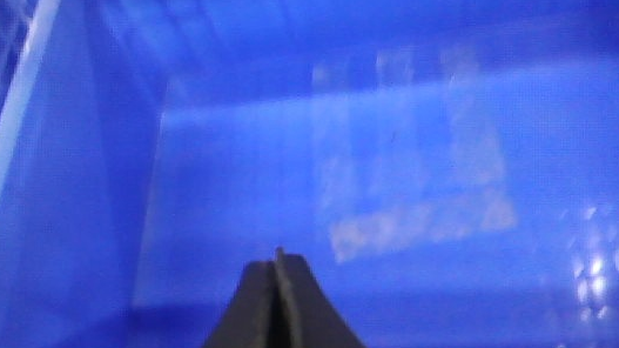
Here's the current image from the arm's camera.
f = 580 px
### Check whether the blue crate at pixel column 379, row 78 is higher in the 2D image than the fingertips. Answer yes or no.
yes

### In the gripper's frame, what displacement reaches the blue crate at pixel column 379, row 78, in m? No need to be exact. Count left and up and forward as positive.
(-0.09, -0.05, 0.38)

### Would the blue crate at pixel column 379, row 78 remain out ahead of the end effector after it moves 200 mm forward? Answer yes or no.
yes

